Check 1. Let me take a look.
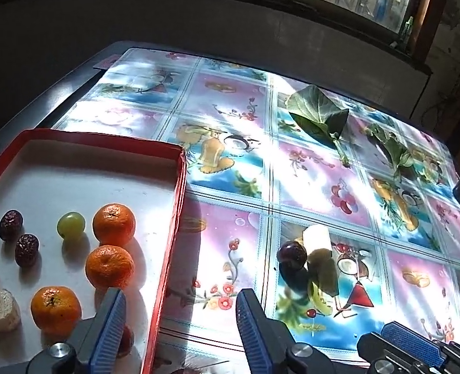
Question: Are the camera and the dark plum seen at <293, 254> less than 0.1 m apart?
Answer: No.

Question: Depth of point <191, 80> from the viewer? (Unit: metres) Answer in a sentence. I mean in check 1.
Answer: The camera is 0.481 m from point <191, 80>.

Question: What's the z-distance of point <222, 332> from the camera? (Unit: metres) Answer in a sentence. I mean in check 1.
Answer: The camera is 0.202 m from point <222, 332>.

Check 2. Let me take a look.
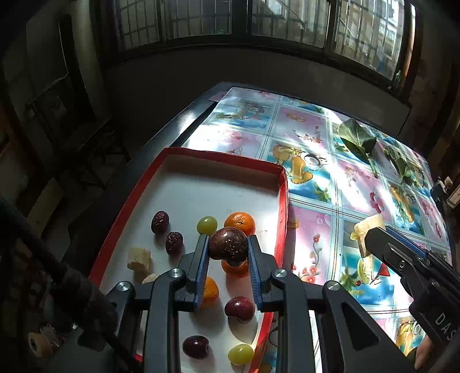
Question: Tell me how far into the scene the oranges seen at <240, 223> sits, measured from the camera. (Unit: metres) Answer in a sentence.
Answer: It's 0.193 m away.

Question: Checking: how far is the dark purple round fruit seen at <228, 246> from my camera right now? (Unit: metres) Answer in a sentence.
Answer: It's about 0.109 m away.

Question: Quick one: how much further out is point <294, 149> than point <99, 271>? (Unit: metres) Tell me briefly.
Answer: 0.163 m more distance.

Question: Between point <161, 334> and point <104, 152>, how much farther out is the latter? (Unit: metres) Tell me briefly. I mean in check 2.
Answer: By about 1.370 m.

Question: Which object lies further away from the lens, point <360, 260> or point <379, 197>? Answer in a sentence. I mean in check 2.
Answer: I'd go with point <379, 197>.

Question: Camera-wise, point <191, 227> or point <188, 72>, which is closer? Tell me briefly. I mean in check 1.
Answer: point <191, 227>

